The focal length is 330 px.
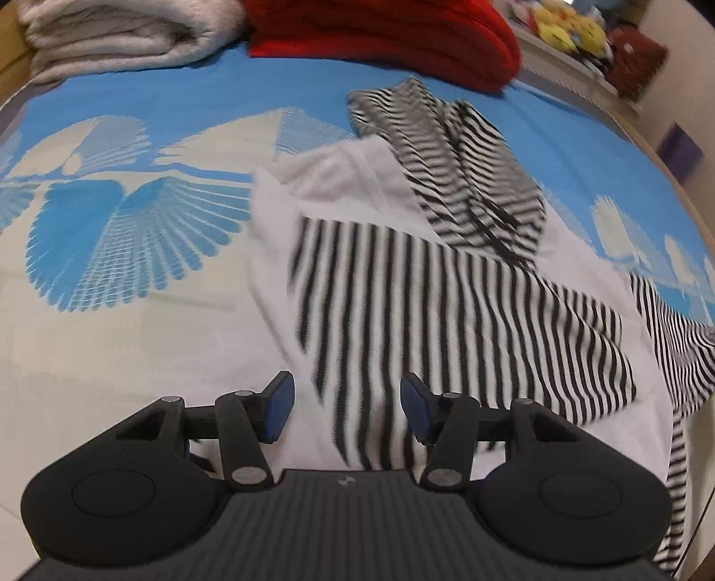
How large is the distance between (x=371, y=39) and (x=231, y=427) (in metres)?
0.669

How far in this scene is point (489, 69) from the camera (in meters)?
0.528

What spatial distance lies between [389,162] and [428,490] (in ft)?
0.981

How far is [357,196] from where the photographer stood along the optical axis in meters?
0.307

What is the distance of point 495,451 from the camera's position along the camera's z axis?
0.656 feet

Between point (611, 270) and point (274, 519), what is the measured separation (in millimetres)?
484

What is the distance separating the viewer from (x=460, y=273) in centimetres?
28.6

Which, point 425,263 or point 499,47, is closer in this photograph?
point 425,263

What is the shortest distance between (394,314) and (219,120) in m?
0.324

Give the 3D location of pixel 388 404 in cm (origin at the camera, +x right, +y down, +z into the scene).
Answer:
(2.5, 7.1, 21.4)

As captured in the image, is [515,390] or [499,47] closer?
[515,390]

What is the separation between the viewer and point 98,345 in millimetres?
197

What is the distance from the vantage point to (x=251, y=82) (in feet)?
1.389

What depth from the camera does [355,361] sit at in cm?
22.7

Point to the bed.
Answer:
(134, 313)

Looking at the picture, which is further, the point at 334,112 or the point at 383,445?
the point at 334,112

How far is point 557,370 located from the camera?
10.16 inches

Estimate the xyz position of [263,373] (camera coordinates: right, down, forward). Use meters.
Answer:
(-0.059, 0.051, 0.216)
